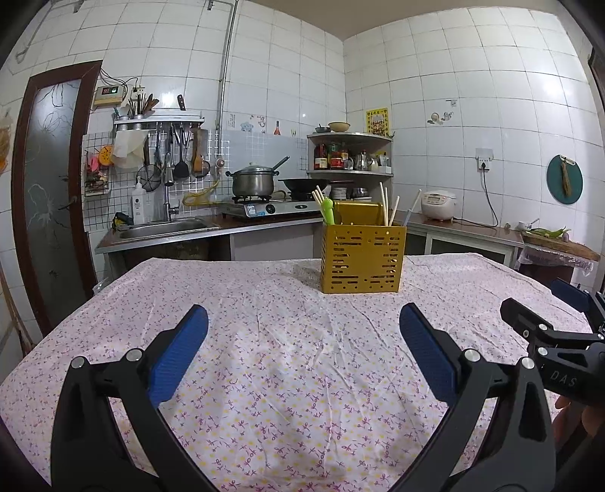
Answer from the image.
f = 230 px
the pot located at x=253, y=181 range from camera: 1250 mm.
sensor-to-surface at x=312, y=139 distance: 1918 mm.
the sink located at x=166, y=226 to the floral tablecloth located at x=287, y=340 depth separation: 802 mm.
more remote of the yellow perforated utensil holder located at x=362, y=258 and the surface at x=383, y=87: The surface at x=383, y=87.
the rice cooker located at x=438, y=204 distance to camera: 1307 mm.
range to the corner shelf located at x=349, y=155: 1981 mm.
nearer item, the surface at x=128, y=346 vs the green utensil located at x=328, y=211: The surface at x=128, y=346.
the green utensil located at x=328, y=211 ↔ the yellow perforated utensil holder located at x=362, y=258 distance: 107 mm.
